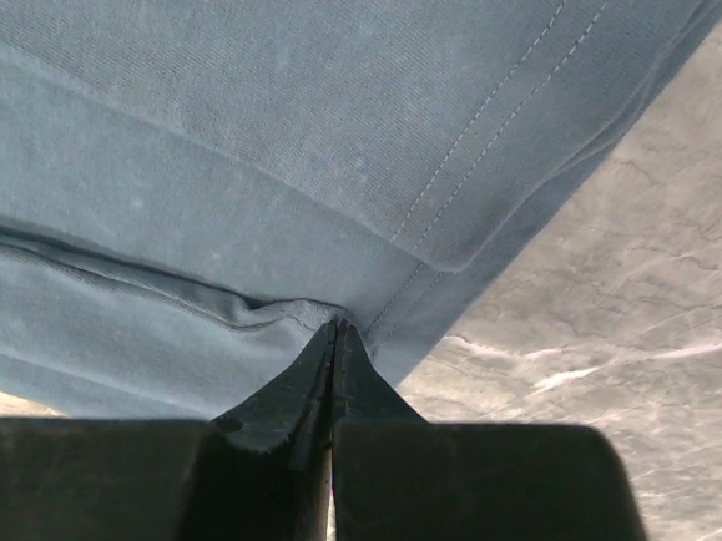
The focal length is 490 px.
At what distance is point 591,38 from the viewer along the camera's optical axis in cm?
9.6

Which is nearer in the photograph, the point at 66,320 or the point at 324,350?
the point at 324,350

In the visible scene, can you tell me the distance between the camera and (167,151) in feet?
0.403

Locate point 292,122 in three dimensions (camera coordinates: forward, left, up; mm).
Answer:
(114, 16, 34)

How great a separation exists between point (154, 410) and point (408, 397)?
0.102 meters

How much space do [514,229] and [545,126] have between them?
30 mm

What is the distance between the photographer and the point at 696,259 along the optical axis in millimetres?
132

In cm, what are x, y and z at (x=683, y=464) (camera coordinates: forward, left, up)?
(19.7, -13.1, -7.9)

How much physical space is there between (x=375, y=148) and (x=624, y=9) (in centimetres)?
5.6

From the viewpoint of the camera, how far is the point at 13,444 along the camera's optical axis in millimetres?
33

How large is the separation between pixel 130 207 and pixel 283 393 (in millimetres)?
77

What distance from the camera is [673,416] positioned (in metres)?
0.177

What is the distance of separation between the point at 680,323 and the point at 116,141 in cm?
16.7

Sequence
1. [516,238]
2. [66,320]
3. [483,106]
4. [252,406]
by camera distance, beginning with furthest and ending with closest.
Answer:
[66,320] → [516,238] → [483,106] → [252,406]

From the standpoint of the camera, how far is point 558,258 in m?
0.136

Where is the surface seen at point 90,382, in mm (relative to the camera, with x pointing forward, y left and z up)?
(185, 104, -43)

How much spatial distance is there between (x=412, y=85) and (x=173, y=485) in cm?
9.5

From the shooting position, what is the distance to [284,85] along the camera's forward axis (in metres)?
0.108

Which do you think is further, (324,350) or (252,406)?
(324,350)

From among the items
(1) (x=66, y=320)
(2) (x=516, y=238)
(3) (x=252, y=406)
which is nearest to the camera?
(3) (x=252, y=406)

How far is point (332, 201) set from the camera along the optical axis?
0.127 metres

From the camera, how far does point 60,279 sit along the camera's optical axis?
0.150 metres

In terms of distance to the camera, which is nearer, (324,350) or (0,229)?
(324,350)
